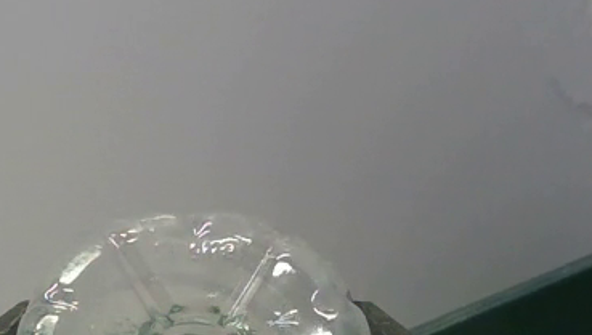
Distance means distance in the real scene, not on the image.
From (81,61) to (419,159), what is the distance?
0.733 feet

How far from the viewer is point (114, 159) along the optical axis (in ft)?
1.404

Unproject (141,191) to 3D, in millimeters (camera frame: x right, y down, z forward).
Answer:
(-99, 15, 438)

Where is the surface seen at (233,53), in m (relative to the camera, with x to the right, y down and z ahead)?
(-0.039, -0.068, 0.423)

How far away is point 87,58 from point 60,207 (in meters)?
0.096

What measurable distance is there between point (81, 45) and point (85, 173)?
79mm

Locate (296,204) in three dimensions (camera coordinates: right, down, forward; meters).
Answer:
(-0.001, 0.025, 0.461)

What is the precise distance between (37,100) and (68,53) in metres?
0.034

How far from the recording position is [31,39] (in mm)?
398

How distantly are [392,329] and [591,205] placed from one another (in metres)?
0.421

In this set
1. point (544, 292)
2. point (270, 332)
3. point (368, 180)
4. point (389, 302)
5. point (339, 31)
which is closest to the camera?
point (270, 332)

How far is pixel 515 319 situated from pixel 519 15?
0.611 ft

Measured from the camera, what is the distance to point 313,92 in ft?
1.443

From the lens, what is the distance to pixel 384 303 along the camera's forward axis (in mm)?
500

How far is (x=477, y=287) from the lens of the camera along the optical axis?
1.665ft

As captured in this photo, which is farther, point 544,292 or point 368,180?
point 368,180

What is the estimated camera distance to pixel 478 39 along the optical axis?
1.478ft

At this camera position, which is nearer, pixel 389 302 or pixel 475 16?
pixel 475 16

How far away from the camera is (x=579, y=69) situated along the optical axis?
469 millimetres

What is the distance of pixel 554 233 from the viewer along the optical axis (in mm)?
504

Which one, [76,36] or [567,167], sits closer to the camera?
[76,36]

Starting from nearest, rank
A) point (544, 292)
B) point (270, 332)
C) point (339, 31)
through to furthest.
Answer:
point (270, 332) < point (544, 292) < point (339, 31)

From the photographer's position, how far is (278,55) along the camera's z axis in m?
0.429
